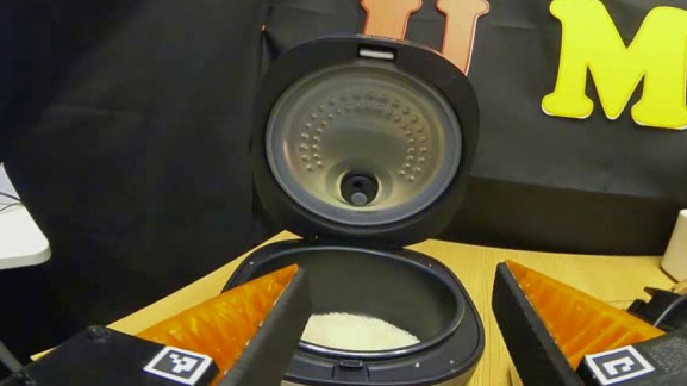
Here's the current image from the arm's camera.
<question>Along the viewing direction, how far away is the spot at (656, 147)?</question>
<answer>55.8 centimetres</answer>
<question>Let me know the depth of the spot at (387, 22).</question>
<answer>79.2 centimetres</answer>
<question>Work out how far the spot at (592, 209) is from the camera's viewpoint.</question>
<answer>66.9 centimetres</answer>
<question>How far away from the viewer does the spot at (279, 110) sit?</question>
<answer>33.7 centimetres</answer>
<question>Need the camera-distance difference: the spot at (355, 193) minus the spot at (314, 64).</question>
<answer>7.3 centimetres</answer>
<question>What is the depth value of the spot at (654, 76)?</question>
<answer>52.0 centimetres</answer>
